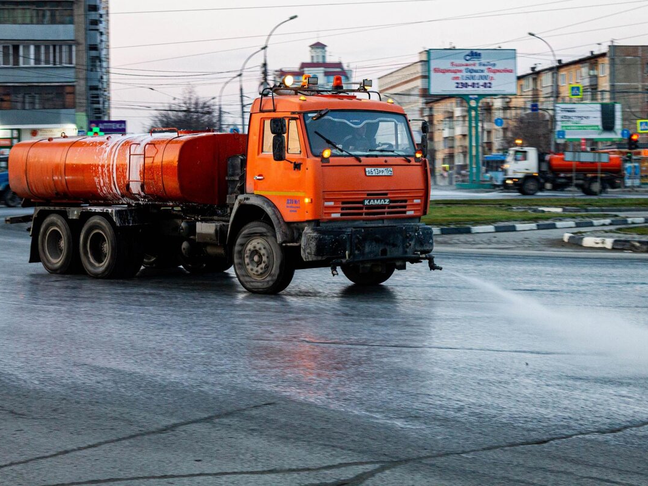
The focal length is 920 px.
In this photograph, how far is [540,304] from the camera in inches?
398

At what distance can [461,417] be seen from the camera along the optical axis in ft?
17.2

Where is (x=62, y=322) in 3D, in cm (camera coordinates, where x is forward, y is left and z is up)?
(907, 259, -79)

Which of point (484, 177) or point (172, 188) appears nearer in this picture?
point (172, 188)

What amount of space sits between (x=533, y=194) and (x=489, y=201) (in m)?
15.4

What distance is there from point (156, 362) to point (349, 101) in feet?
17.1

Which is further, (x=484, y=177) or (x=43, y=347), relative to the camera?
(x=484, y=177)

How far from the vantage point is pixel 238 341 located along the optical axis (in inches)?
311

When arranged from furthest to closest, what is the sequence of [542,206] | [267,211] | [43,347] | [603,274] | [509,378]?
[542,206] → [603,274] → [267,211] → [43,347] → [509,378]

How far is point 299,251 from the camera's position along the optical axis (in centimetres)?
1126

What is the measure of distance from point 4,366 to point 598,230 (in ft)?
56.3

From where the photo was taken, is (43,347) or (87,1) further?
(87,1)

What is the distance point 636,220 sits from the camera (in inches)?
998

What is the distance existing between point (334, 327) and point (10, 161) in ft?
28.3

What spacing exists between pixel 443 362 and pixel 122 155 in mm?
7495

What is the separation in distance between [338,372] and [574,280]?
21.9 ft

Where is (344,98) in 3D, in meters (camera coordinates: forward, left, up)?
(11.46, -0.26, 1.81)

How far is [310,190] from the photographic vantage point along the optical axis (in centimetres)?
1055

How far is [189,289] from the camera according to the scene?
11.9 metres

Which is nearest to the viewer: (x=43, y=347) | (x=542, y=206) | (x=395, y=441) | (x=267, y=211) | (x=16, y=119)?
(x=395, y=441)

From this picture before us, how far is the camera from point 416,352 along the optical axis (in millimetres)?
7282

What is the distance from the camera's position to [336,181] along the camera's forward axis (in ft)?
35.1

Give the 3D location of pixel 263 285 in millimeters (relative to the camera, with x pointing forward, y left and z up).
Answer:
(11171, 734, -522)
